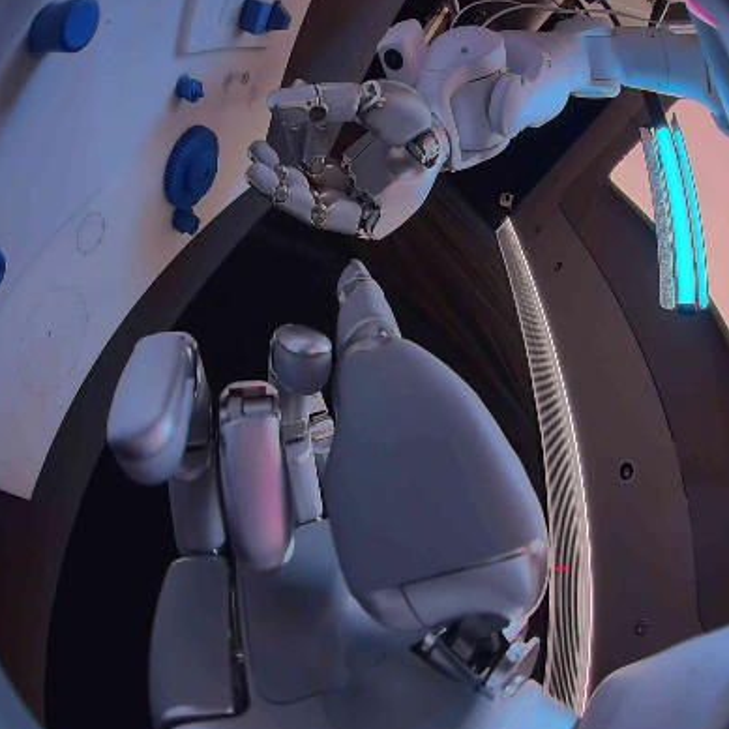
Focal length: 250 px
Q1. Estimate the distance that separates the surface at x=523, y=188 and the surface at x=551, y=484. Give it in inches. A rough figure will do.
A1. 106 in

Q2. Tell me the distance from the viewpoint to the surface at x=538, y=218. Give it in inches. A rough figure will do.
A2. 87 in

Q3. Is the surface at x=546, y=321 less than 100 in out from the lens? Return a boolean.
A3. True

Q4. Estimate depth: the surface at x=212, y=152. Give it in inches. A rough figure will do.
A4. 7 in

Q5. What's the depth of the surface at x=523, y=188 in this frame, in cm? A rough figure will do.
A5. 243 cm

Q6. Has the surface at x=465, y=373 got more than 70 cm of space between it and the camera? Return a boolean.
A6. True

